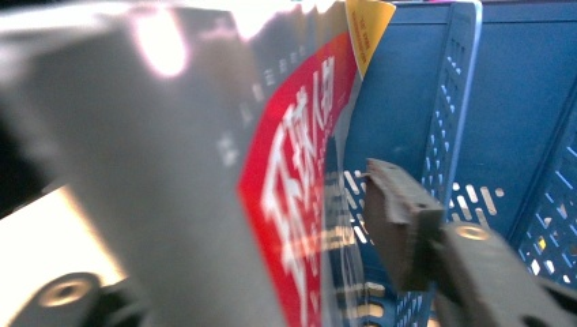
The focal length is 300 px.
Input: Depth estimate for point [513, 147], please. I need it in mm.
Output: 220 millimetres
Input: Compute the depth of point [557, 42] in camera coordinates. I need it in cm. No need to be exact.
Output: 18 centimetres
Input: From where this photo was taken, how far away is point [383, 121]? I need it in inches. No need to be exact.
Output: 10 inches
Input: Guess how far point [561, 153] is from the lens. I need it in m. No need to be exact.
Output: 0.20 metres
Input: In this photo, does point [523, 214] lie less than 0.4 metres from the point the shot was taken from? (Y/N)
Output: Y
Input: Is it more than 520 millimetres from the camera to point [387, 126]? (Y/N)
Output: N
